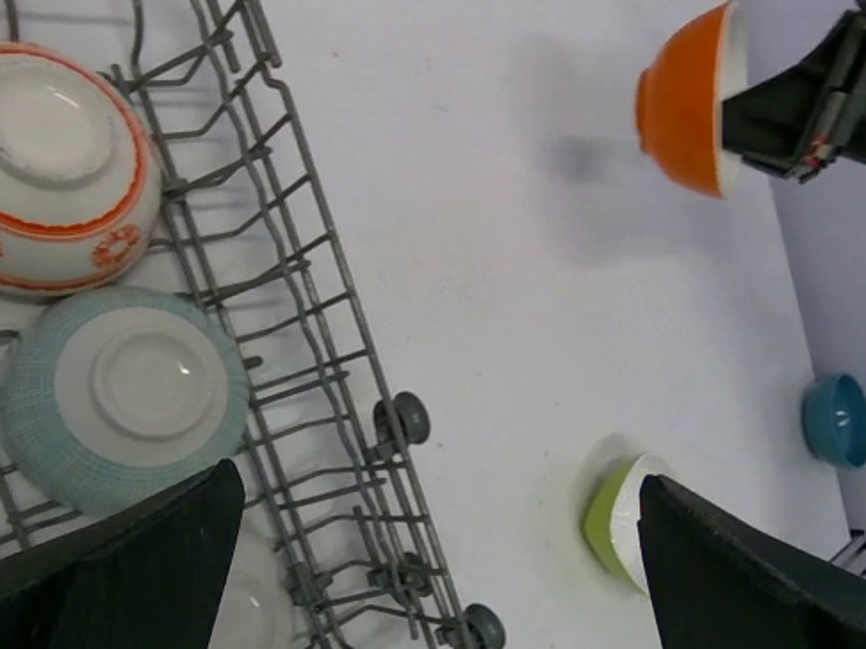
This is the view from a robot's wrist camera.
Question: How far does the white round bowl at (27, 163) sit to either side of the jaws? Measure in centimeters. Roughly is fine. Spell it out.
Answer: seventeen centimetres left

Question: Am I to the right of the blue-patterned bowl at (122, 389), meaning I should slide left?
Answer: yes

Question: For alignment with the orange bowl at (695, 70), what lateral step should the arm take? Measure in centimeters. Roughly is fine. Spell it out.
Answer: fourteen centimetres right

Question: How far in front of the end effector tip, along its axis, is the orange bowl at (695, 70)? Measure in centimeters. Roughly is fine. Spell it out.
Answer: thirty-three centimetres

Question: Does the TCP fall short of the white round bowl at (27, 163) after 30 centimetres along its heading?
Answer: no

